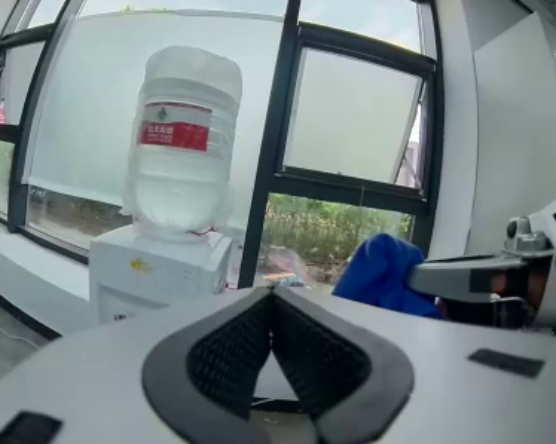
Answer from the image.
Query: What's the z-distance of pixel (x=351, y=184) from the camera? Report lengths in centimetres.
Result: 107.1 centimetres
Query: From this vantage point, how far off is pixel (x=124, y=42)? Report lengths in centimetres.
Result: 95.8 centimetres
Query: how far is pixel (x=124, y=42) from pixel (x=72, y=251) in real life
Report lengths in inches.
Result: 54.0 inches
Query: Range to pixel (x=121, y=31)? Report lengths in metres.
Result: 0.941 metres
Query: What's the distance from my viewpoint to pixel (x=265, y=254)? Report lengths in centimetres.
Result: 140.3 centimetres
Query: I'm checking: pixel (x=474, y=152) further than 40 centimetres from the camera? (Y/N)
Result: Y
